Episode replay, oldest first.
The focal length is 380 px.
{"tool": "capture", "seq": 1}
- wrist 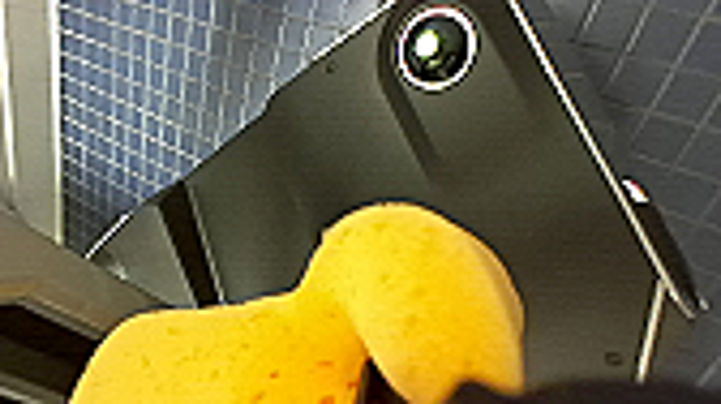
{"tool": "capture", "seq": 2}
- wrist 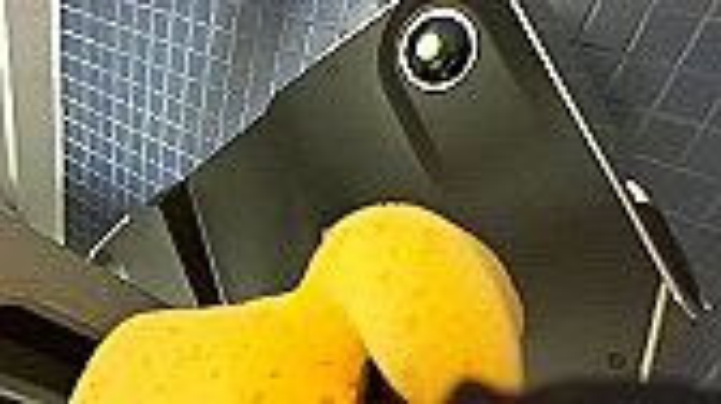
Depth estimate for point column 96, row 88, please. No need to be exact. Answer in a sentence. The camera is 88 cm from point column 96, row 88.
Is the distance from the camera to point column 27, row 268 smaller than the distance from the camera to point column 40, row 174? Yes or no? Yes
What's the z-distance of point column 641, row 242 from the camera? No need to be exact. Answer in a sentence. It's 22 cm away.
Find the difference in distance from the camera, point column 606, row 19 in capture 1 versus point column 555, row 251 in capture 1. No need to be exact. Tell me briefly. Approximately 18 cm.
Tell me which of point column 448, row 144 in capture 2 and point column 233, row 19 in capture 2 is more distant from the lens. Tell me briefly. Point column 233, row 19 in capture 2, by depth.
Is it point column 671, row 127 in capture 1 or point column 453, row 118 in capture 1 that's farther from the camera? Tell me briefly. point column 671, row 127 in capture 1
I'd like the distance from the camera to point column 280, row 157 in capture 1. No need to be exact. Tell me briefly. About 35 cm from the camera.
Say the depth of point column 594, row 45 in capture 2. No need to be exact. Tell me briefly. Around 43 cm.
